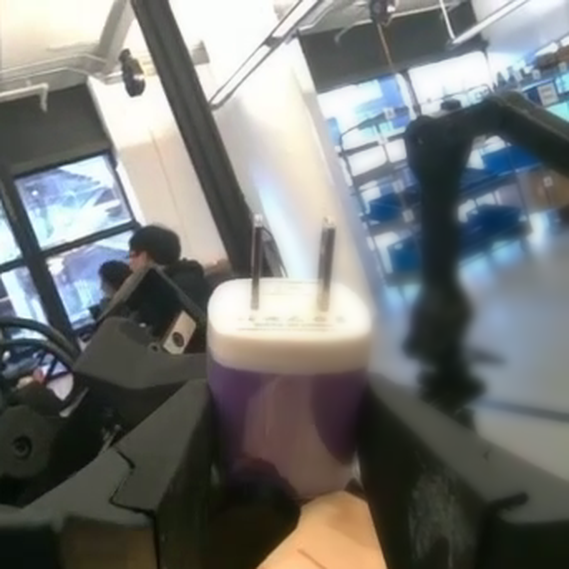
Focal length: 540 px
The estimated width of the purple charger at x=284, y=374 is 2.8 cm.
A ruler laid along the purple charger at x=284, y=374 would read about 3.9 cm.
